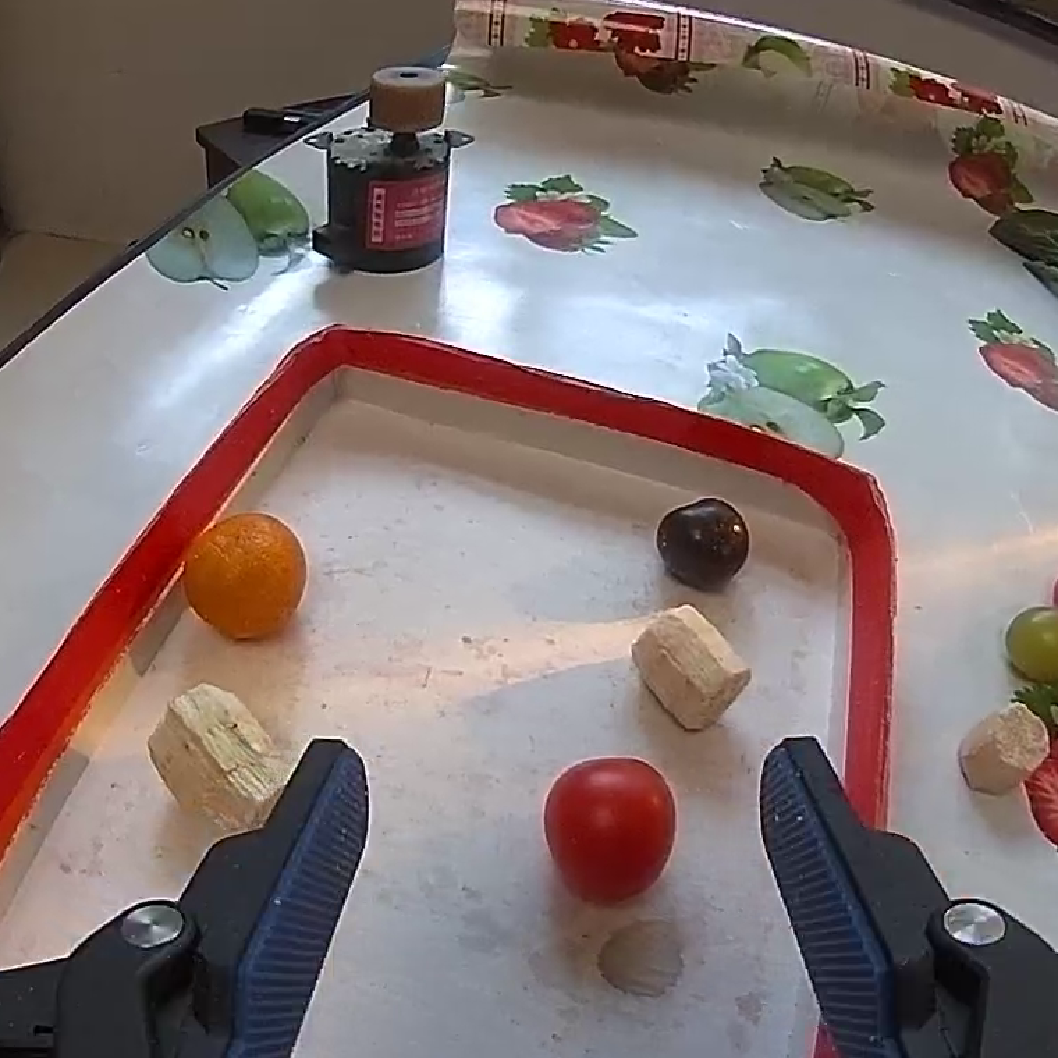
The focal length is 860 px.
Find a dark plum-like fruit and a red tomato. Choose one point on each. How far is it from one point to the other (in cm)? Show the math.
Dark plum-like fruit: at (700, 542), depth ≈ 26.2 cm
Red tomato: at (607, 812), depth ≈ 18.7 cm
Difference in the image plane ≈ 6.9 cm
Depth difference = 26.2 - 18.7 = 7.5 cm
Straight-line distance = sqrt(difference in the image plane^2 + depth difference^2) = sqrt(6.9^2 + 7.5^2) = 10.2 cm
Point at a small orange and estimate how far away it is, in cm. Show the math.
Location: (244, 567)
Opposite edges: (245, 512), (245, 638)
Size in pixels = 638 - 512 = 126 px
Real size ≈ 3.5 cm
Depth = focal length * real size / size in pixels = 860 * 3.5 / 126 = 23.9 cm
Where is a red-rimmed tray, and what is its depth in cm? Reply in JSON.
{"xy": [28, 749], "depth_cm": 17.8}
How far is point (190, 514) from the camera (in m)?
0.237
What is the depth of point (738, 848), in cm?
21.2
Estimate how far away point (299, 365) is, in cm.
28.3
